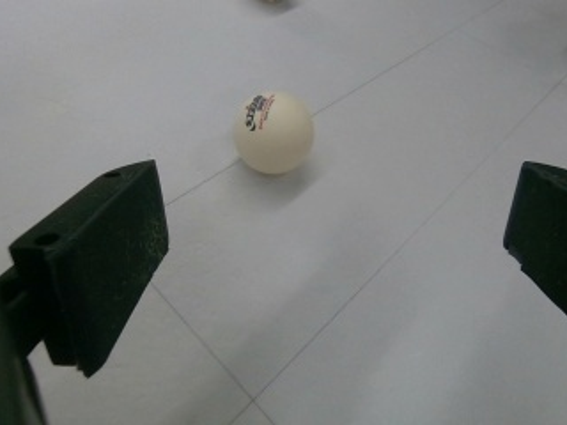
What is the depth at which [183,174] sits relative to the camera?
0.196 metres

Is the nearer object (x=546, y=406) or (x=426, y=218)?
(x=546, y=406)

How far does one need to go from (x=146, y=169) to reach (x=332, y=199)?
0.116 metres

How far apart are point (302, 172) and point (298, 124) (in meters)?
0.031

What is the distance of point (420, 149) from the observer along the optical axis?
0.219 m

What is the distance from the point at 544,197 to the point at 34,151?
21.9 cm

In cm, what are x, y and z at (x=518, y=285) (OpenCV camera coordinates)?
(10.8, 3.4, 16.8)

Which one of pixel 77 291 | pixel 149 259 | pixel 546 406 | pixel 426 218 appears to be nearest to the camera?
pixel 77 291

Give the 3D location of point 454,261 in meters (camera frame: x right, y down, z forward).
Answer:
(0.080, 0.023, 0.174)

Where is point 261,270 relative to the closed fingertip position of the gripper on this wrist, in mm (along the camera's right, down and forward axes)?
(-22, 29, 59)

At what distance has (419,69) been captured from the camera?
270 mm

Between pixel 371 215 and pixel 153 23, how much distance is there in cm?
21.3

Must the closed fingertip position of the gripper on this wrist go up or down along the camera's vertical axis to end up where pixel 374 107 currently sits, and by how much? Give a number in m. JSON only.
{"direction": "up", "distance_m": 0.062}

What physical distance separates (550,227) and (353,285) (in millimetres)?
94

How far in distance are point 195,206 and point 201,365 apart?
7.4 cm

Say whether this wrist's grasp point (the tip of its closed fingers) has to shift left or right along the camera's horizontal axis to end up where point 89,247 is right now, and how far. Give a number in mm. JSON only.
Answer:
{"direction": "left", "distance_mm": 46}

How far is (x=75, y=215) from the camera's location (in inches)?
2.86

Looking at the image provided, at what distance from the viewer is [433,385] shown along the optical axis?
0.462 feet

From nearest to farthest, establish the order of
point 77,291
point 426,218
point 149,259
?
point 77,291 → point 149,259 → point 426,218

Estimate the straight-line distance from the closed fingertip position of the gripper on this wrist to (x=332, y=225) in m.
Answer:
0.077

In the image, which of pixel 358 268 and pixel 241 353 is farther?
pixel 358 268

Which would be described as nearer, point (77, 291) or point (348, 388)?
point (77, 291)

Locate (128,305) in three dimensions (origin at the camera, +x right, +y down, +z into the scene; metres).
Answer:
(-0.032, 0.020, 0.083)

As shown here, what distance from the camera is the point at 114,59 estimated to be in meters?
0.252

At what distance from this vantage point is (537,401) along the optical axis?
139 millimetres

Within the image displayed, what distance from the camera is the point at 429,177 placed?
0.675ft

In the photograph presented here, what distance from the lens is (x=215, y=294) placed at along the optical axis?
0.158m
